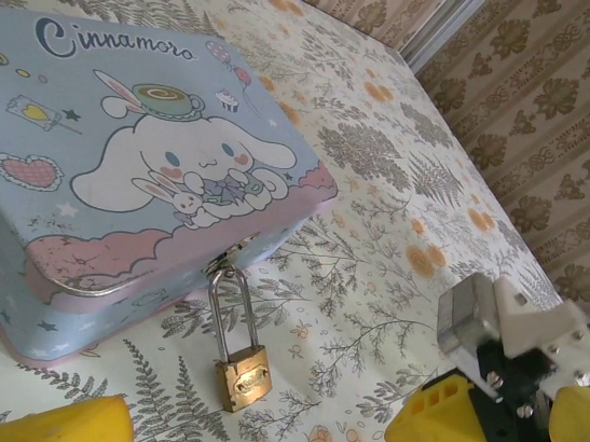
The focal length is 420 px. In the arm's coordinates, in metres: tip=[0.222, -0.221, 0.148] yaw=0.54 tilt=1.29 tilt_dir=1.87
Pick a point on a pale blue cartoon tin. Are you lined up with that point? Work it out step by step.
Pale blue cartoon tin: at (145, 162)
Where the gripper would land if lowered straight down: below the image
Offset right in the image ≈ -0.058 m
Offset up in the image ≈ 0.109 m
Image right, in the arm's axes = (cos(yaw), sin(yaw)) = (cos(0.54), sin(0.54)) = (0.858, 0.514)
Image up, in the arm's axes = (-sin(yaw), cos(yaw)) = (-0.514, 0.858)
Move = offset right * image right + offset up * image up = -0.058 * (0.858, 0.514) + 0.109 * (-0.514, 0.858) = (-0.106, 0.064) m
Goal = tip + move = (0.222, -0.221) + (-0.106, 0.064) = (0.116, -0.157) m
Length of the move = sqrt((-0.106)^2 + 0.064^2) = 0.124 m
Lined up (within 0.02 m)? 0.124 >= 0.02, so no
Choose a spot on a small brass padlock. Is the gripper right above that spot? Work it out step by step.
Small brass padlock: at (242, 377)
Where the gripper would land if lowered straight down: below the image
Offset right in the image ≈ 0.027 m
Offset up in the image ≈ 0.063 m
Image right, in the arm's axes = (cos(yaw), sin(yaw)) = (cos(0.54), sin(0.54)) = (0.858, 0.514)
Image up, in the arm's axes = (-sin(yaw), cos(yaw)) = (-0.514, 0.858)
Move = offset right * image right + offset up * image up = 0.027 * (0.858, 0.514) + 0.063 * (-0.514, 0.858) = (-0.009, 0.068) m
Goal = tip + move = (0.222, -0.221) + (-0.009, 0.068) = (0.213, -0.153) m
Length of the move = sqrt((-0.009)^2 + 0.068^2) = 0.069 m
Lined up (within 0.02 m)? 0.069 >= 0.02, so no
